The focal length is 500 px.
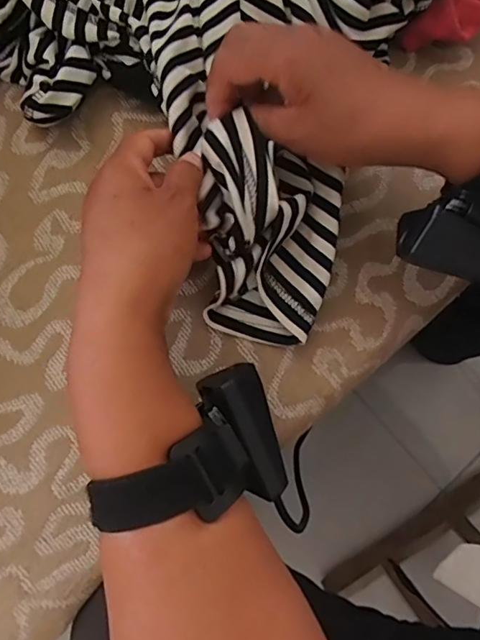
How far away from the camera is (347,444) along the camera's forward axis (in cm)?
81.5

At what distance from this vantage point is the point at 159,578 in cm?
20.9

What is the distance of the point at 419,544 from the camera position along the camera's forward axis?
0.732 m

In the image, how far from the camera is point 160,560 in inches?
8.31

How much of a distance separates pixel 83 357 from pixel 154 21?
0.802 ft

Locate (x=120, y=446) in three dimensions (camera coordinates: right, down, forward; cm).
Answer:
(-5.2, 5.4, 21.8)

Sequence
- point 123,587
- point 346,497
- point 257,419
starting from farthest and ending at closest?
point 346,497 → point 257,419 → point 123,587

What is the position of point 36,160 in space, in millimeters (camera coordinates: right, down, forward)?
(-150, -118, 353)

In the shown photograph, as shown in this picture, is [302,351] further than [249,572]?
Yes

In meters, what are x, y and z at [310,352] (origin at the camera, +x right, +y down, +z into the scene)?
(0.049, 0.022, 0.355)

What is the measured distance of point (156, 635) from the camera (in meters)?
0.203

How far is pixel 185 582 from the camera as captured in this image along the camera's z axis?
209 millimetres

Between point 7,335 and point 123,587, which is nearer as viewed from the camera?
point 123,587

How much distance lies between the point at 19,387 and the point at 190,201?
0.557ft

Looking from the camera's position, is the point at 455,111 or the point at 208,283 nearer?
the point at 455,111

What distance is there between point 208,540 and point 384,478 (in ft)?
2.127

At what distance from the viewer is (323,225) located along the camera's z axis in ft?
1.090

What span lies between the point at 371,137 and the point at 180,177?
10.7 cm

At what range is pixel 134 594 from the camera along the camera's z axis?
0.209 metres

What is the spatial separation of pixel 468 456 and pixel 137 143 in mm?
834

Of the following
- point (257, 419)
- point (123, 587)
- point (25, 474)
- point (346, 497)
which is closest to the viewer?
point (123, 587)

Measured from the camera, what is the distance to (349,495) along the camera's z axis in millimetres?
807

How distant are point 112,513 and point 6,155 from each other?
0.886 feet
